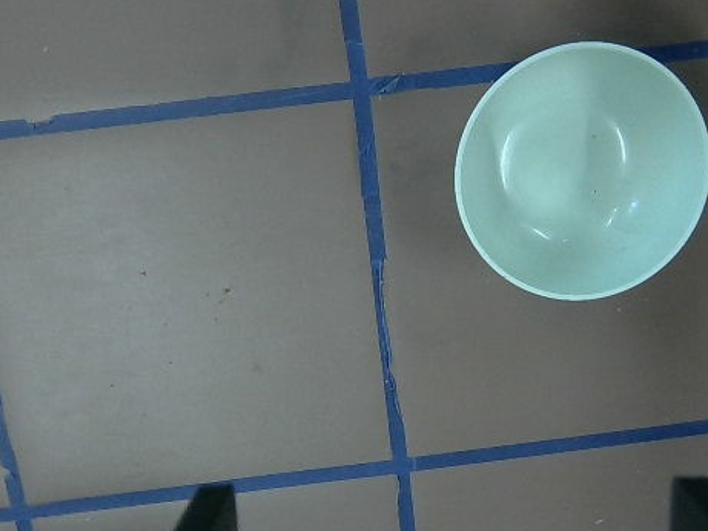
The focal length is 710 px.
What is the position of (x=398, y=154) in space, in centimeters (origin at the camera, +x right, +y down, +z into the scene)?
(2.6, -6.6, 42.0)

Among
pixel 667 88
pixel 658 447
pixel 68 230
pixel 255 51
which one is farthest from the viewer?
pixel 658 447

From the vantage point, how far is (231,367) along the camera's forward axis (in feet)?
1.486

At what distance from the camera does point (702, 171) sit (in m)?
0.366

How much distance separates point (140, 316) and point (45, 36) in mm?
170

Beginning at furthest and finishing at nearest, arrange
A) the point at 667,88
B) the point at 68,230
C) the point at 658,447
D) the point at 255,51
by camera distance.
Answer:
1. the point at 658,447
2. the point at 68,230
3. the point at 255,51
4. the point at 667,88

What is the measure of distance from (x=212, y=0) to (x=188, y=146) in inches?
3.28

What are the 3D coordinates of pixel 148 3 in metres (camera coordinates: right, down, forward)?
(-0.115, -0.146, 0.401)

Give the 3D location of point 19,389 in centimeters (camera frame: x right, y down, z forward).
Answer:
(-20.7, 7.6, 45.7)

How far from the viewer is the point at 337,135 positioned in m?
0.417

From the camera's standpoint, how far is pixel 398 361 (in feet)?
1.479

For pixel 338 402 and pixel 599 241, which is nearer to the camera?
pixel 599 241

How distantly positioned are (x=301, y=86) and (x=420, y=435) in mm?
230

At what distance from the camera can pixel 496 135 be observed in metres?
0.409

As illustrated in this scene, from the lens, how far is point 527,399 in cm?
45.6

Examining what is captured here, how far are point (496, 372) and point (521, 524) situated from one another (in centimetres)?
11.0

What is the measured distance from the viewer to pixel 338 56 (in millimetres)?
406

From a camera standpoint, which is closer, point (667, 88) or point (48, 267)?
point (667, 88)

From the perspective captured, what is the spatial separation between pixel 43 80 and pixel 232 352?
19.2 centimetres

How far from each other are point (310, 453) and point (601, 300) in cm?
20.9

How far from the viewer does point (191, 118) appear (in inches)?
16.38

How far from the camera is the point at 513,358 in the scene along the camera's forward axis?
450 millimetres

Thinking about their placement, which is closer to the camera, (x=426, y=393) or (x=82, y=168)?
(x=82, y=168)
